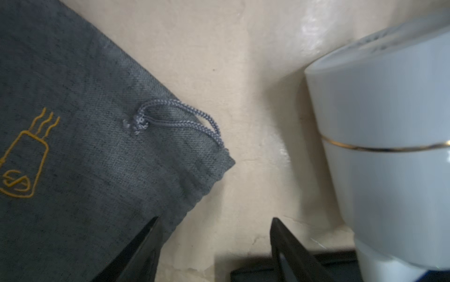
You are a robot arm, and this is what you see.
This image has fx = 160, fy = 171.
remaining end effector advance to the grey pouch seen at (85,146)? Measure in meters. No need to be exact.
0.03 m
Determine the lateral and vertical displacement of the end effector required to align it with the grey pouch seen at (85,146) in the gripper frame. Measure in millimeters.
Left: 93 mm and up: 32 mm
